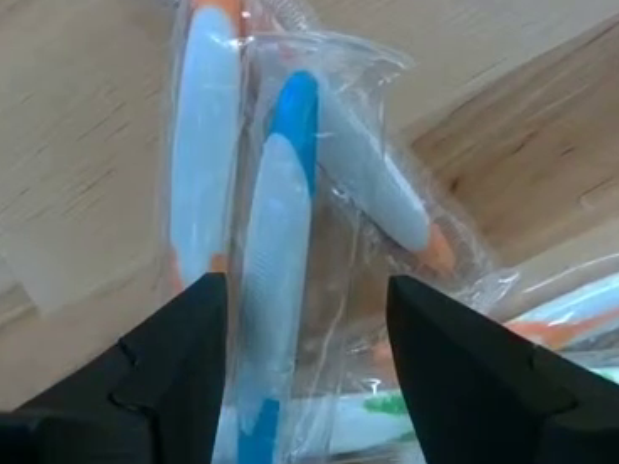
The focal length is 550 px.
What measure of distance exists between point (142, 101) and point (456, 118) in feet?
0.233

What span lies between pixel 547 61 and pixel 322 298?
7.3 cm

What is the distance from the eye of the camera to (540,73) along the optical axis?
0.405ft

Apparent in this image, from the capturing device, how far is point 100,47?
11.5 centimetres

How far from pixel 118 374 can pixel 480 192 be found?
0.095m

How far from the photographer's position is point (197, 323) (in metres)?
0.080

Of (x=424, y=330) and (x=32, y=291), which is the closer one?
(x=424, y=330)

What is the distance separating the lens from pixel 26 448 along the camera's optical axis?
34mm

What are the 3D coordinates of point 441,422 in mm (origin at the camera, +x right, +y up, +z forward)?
(19, -27, 82)

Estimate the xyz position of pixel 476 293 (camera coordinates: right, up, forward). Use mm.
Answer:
(39, -14, 133)

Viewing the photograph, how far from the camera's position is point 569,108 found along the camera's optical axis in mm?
126

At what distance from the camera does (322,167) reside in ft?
0.392

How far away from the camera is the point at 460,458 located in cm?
7.7

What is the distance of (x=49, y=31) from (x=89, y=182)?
3.5cm

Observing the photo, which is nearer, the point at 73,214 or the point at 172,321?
the point at 172,321

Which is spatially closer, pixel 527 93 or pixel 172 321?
pixel 172 321

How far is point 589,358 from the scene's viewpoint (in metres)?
0.138
